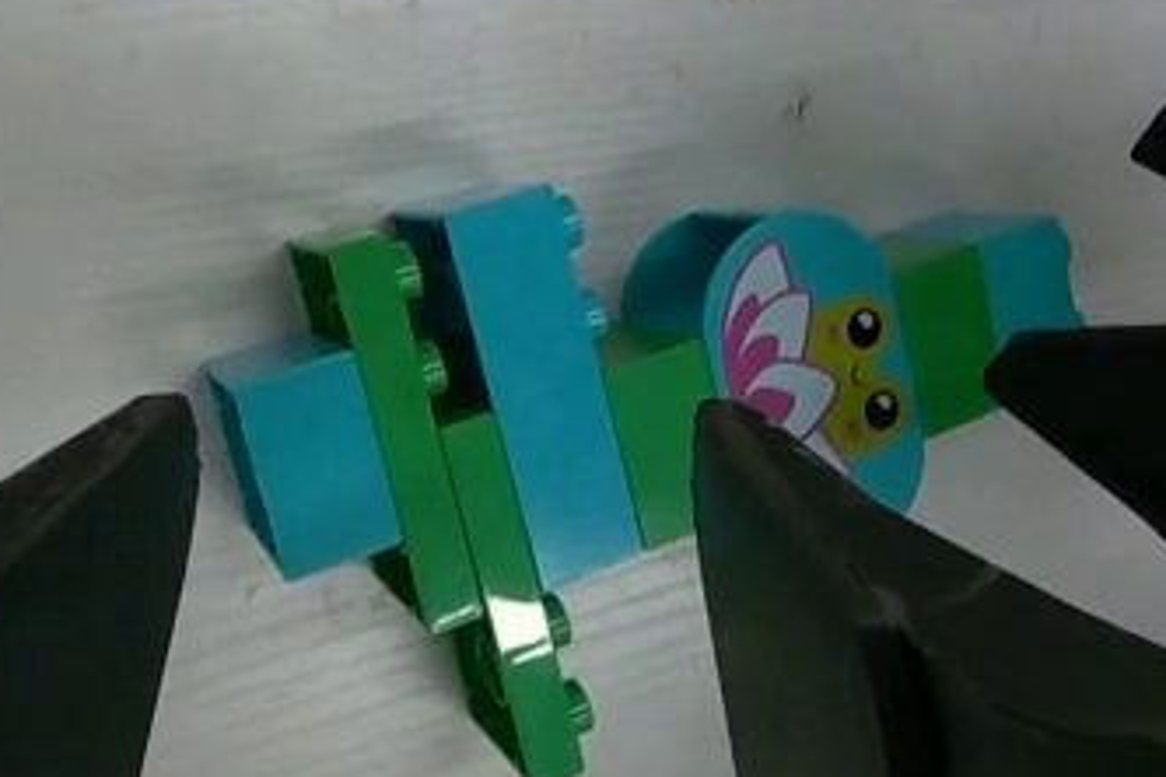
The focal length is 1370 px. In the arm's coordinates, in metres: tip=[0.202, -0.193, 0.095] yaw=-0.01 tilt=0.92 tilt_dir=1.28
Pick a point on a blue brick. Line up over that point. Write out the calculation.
Blue brick: pixel (292, 404)
Where the gripper would land: (340, 375)
Error right in the picture ≈ -0.007 m
Error up in the picture ≈ -0.004 m
Picture right, in the arm's axes = (cos(yaw), sin(yaw)) = (cos(-0.01), sin(-0.01)) = (1.000, -0.010)
Picture up, in the arm's axes = (-sin(yaw), cos(yaw)) = (0.010, 1.000)
Move = error right × picture right + error up × picture up = -0.007 × (1.000, -0.010) + (-0.004) × (0.010, 1.000) = (-0.007, -0.004) m
Goal = tip + move = (0.202, -0.193) + (-0.007, -0.004) = (0.195, -0.197) m
Distance to move = √((-0.007)² + (-0.004)²) = 0.008 m
Lined up to begin with (within 0.02 m)? 0.008 < 0.02, so yes
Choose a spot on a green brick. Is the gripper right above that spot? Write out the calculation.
Green brick: pixel (940, 274)
Where the gripper would land: (340, 375)
Error right in the picture ≈ 0.108 m
Error up in the picture ≈ 0.014 m
Picture right, in the arm's axes = (cos(yaw), sin(yaw)) = (cos(-0.01), sin(-0.01)) = (1.000, -0.010)
Picture up, in the arm's axes = (-sin(yaw), cos(yaw)) = (0.010, 1.000)
Move = error right × picture right + error up × picture up = 0.108 × (1.000, -0.010) + 0.014 × (0.010, 1.000) = (0.108, 0.013) m
Goal = tip + move = (0.202, -0.193) + (0.108, 0.013) = (0.310, -0.180) m
Distance to move = √(0.108² + 0.013²) = 0.109 m
Lined up (within 0.02 m)? 0.109 ≥ 0.02, so no
